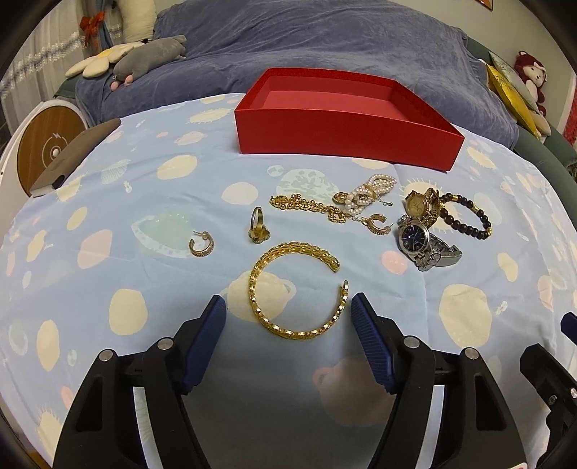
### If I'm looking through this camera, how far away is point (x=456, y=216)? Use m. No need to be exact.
Approximately 0.17 metres.

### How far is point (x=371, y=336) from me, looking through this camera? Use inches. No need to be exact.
Approximately 3 inches.

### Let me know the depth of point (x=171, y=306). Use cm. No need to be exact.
Approximately 12 centimetres.

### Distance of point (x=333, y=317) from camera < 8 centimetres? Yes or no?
No.

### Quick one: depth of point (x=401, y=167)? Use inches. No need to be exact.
Approximately 8 inches.

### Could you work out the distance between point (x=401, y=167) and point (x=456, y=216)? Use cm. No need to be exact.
Approximately 8 centimetres.

